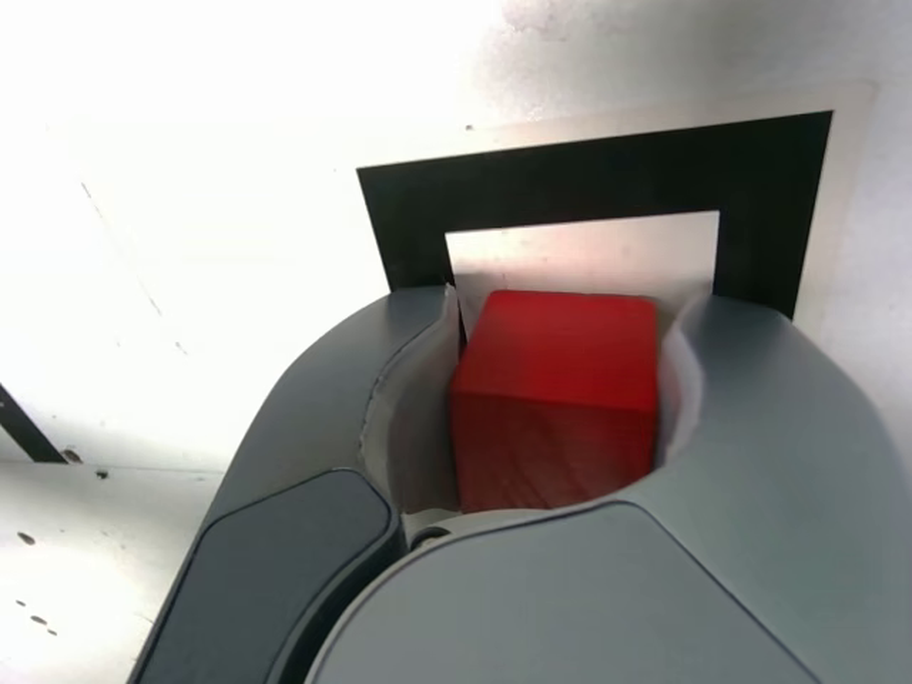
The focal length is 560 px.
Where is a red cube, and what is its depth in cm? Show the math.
Position in the image: (552, 388)
Opposite edges: (451, 401), (656, 401)
Size in the image = 656 - 451 = 205 px
Actual size ~ 3.9 cm
Distance from the camera = focal length * actual size / size in the image = 560 * 3.9 / 205 = 10.7 cm
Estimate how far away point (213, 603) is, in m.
0.062
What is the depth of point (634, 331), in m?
0.119
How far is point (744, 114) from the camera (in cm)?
10.6
